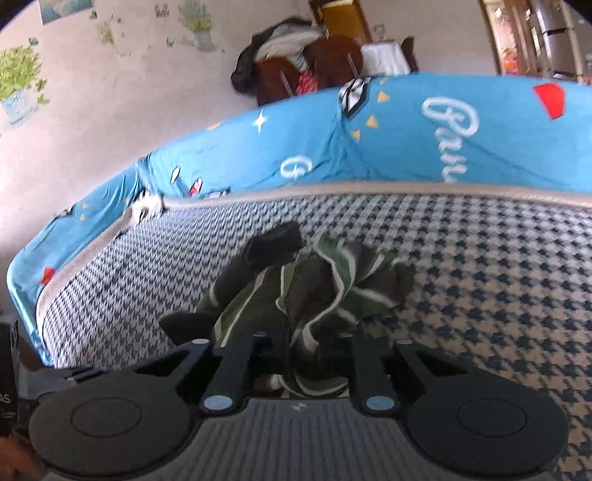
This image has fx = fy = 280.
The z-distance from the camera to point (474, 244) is 257mm.
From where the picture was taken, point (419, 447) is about 40mm away.
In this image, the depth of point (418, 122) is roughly 350mm.
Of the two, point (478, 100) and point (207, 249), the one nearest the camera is point (478, 100).
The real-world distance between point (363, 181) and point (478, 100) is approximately 235mm.
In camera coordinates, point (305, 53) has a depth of 1344mm.
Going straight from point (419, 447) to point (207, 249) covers 456mm.
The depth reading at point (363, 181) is 435mm.
